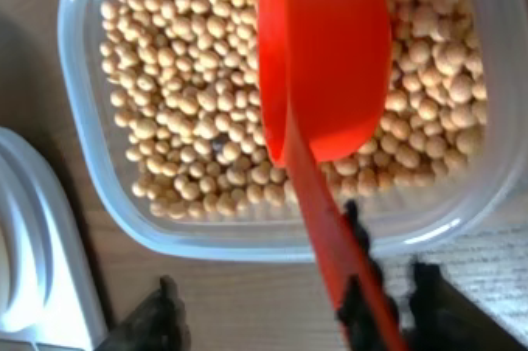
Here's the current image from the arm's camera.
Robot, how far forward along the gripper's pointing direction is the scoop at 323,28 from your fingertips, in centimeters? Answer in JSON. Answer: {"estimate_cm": 5.2}
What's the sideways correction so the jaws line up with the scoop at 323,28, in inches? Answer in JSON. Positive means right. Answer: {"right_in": 0.4}
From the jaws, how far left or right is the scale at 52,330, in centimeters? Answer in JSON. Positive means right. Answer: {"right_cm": -15.8}
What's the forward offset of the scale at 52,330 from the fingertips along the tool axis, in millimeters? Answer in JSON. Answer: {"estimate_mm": 188}
